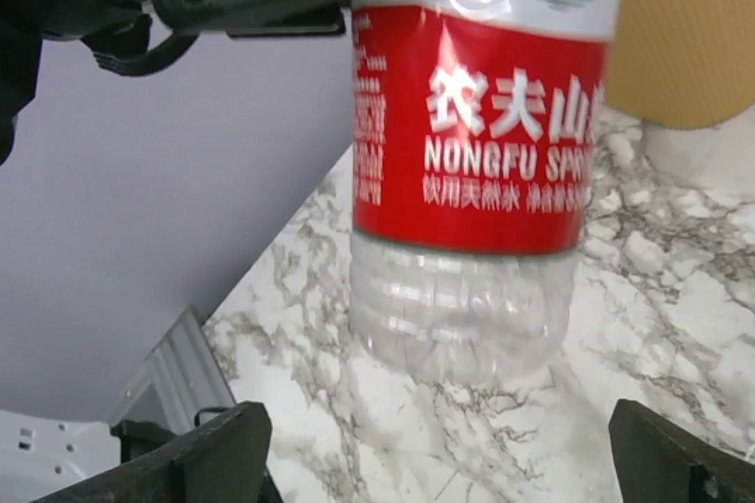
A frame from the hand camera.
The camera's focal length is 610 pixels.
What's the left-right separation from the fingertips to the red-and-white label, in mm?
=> Right: 11 mm.
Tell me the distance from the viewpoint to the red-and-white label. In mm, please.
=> 143 mm.
